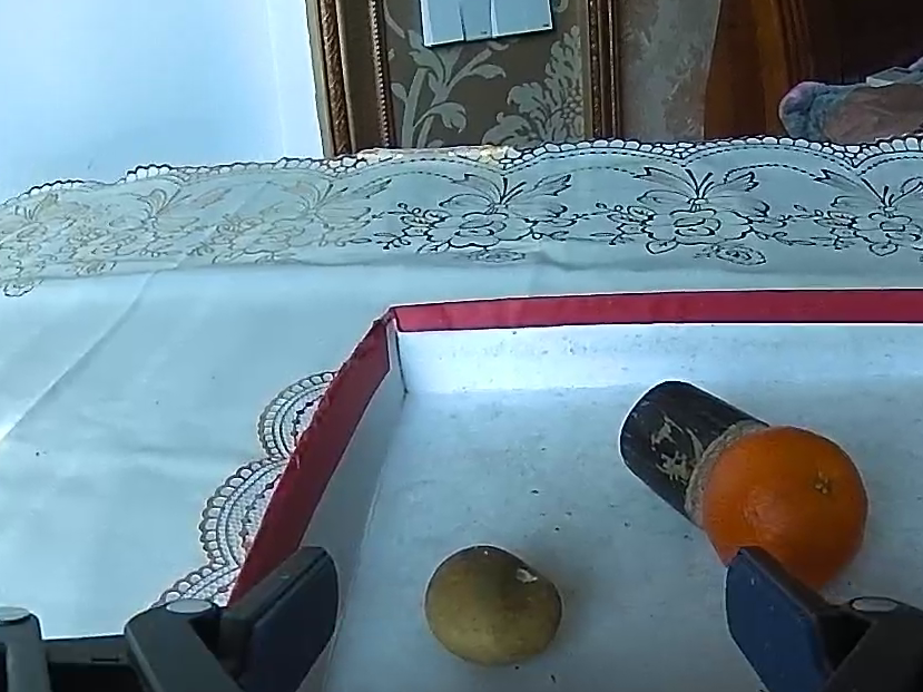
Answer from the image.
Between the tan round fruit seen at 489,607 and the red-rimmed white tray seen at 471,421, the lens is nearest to the tan round fruit.
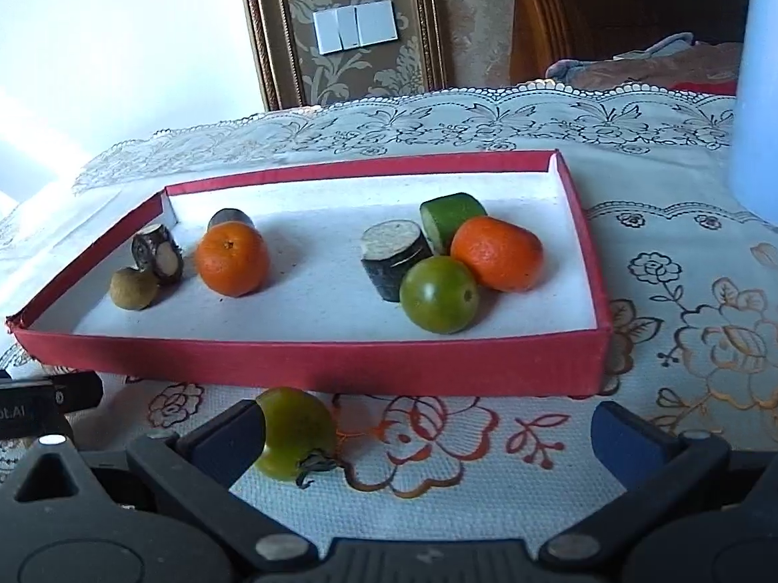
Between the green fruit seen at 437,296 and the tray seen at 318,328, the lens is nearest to the green fruit.
